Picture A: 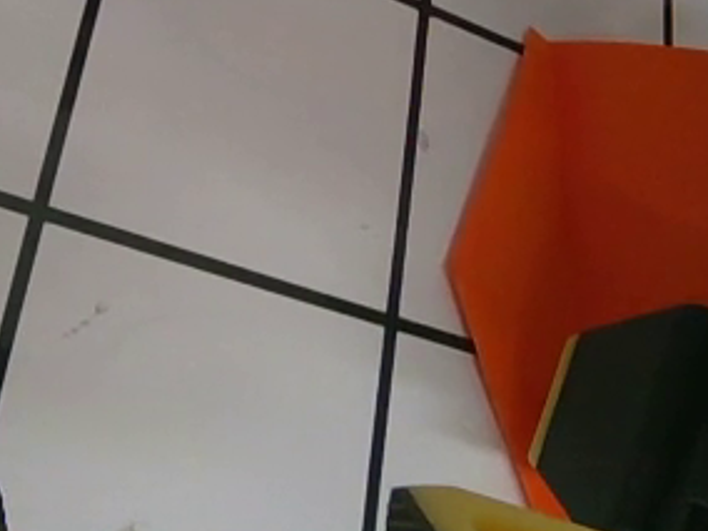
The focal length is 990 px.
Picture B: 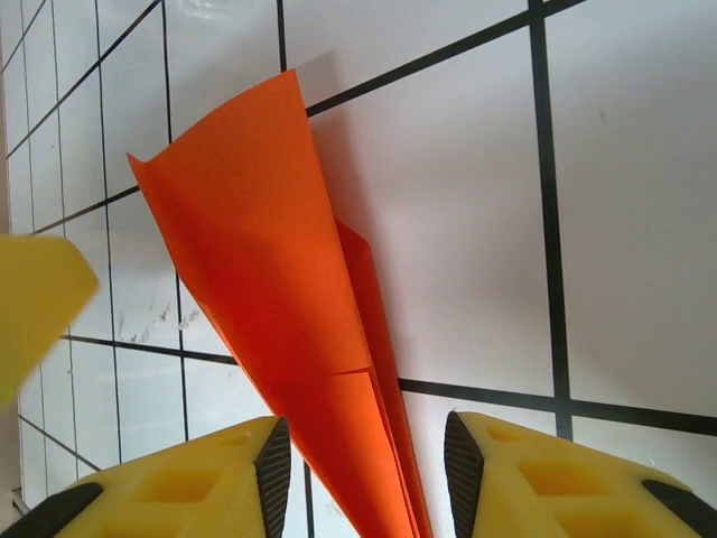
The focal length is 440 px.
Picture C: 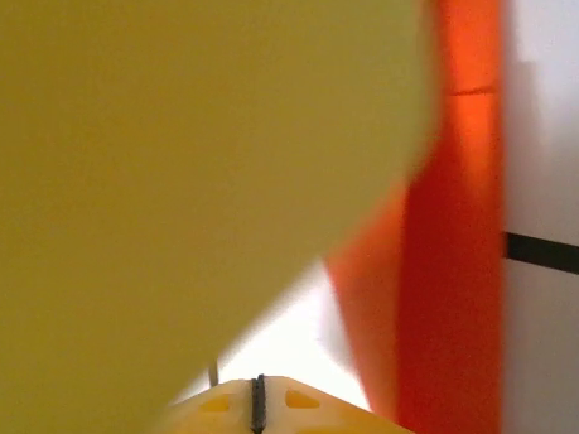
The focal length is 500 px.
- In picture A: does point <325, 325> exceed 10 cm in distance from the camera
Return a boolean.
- true
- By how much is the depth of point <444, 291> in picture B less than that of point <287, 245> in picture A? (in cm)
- 12.7 cm
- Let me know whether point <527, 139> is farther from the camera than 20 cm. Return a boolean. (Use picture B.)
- false
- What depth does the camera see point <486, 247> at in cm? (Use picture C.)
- 8.0 cm
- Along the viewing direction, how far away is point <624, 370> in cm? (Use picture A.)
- 23.4 cm
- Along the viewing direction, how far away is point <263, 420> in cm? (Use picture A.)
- 24.5 cm
